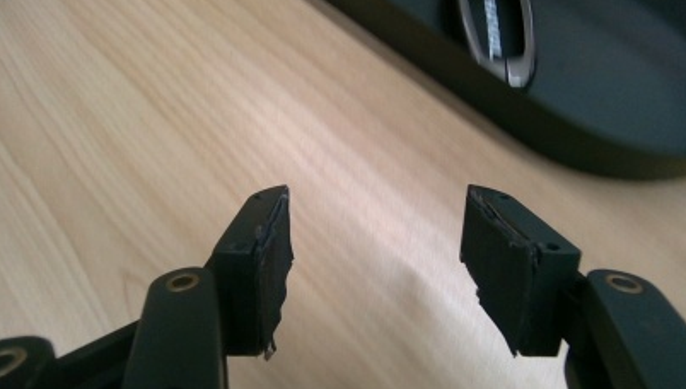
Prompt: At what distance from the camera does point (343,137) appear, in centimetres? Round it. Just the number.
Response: 18

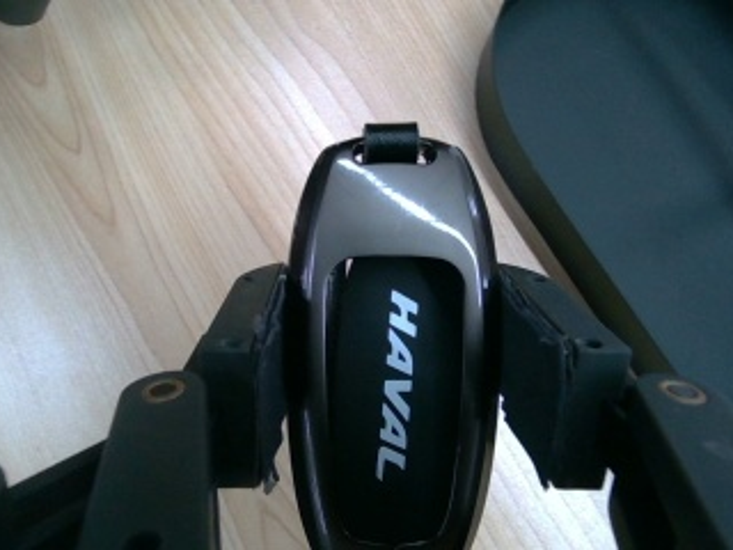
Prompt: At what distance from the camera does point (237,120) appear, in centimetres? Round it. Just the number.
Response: 23

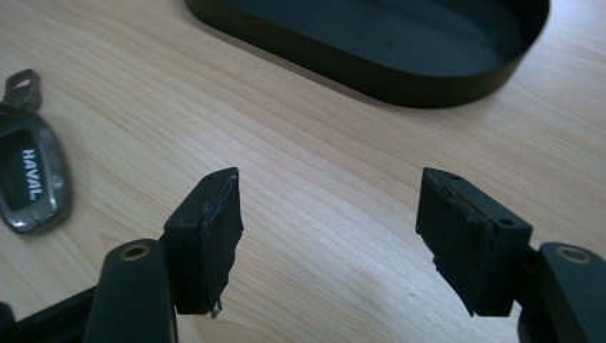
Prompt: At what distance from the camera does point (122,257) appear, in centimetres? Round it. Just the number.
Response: 6

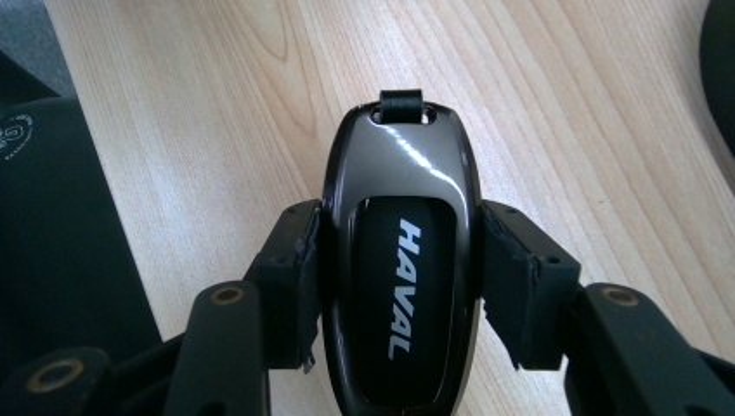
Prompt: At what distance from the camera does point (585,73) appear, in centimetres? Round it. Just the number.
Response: 17

